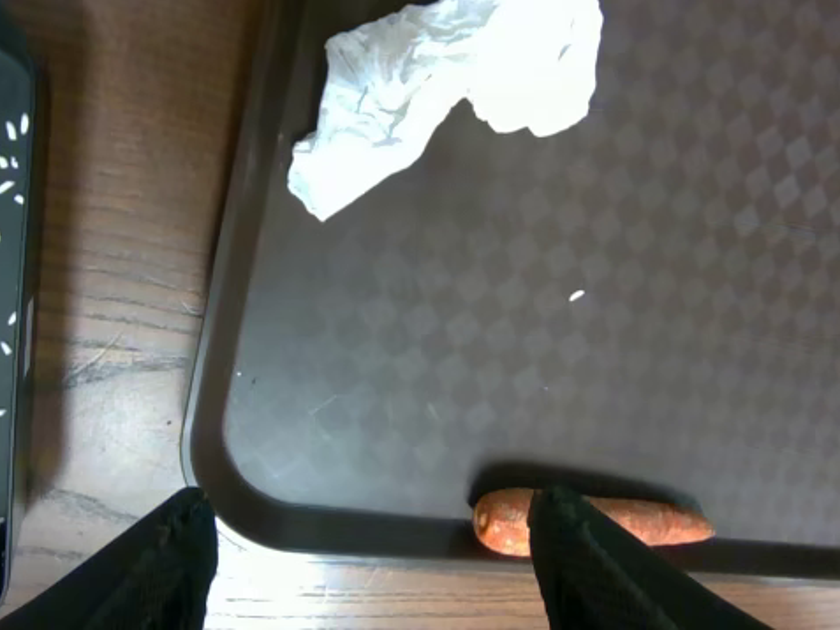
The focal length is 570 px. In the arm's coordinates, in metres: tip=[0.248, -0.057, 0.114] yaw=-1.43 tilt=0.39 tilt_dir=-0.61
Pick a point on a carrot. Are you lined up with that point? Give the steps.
Carrot: pixel (659, 523)
Going straight down, the gripper lands at: (275, 348)
Error right in the picture ≈ 0.167 m
Error up in the picture ≈ -0.084 m
Picture right, in the arm's axes = (cos(yaw), sin(yaw)) = (cos(-1.43), sin(-1.43)) = (0.140, -0.990)
Picture up, in the arm's axes = (-sin(yaw), cos(yaw)) = (0.990, 0.140)
Move = error right · picture right + error up · picture up = 0.167 · (0.140, -0.990) + (-0.084) · (0.990, 0.140) = (-0.060, -0.177) m
New position = tip + move = (0.248, -0.057) + (-0.060, -0.177) = (0.188, -0.234) m
Distance to move = √((-0.060)² + (-0.177)²) = 0.187 m
Lined up (within 0.02 m)? 0.187 ≥ 0.02, so no
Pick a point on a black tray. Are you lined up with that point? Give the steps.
Black tray: pixel (412, 382)
Going straight down, the gripper lands at: (275, 348)
Error right in the picture ≈ 0.054 m
Error up in the picture ≈ -0.017 m
Picture right, in the arm's axes = (cos(yaw), sin(yaw)) = (cos(-1.43), sin(-1.43)) = (0.140, -0.990)
Picture up, in the arm's axes = (-sin(yaw), cos(yaw)) = (0.990, 0.140)
Move = error right · picture right + error up · picture up = 0.054 · (0.140, -0.990) + (-0.017) · (0.990, 0.140) = (-0.009, -0.056) m
New position = tip + move = (0.248, -0.057) + (-0.009, -0.056) = (0.239, -0.113) m
Distance to move = √((-0.009)² + (-0.056)²) = 0.057 m
Lined up (within 0.02 m)? 0.057 ≥ 0.02, so no
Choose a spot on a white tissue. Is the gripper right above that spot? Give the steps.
White tissue: pixel (492, 50)
Going straight down, the gripper lands at: (275, 348)
Error right in the picture ≈ 0.063 m
Error up in the picture ≈ 0.100 m
Picture right, in the arm's axes = (cos(yaw), sin(yaw)) = (cos(-1.43), sin(-1.43)) = (0.140, -0.990)
Picture up, in the arm's axes = (-sin(yaw), cos(yaw)) = (0.990, 0.140)
Move = error right · picture right + error up · picture up = 0.063 · (0.140, -0.990) + 0.100 · (0.990, 0.140) = (0.108, -0.048) m
New position = tip + move = (0.248, -0.057) + (0.108, -0.048) = (0.356, -0.105) m
Distance to move = √(0.108² + (-0.048)²) = 0.118 m
Lined up (within 0.02 m)? 0.118 ≥ 0.02, so no
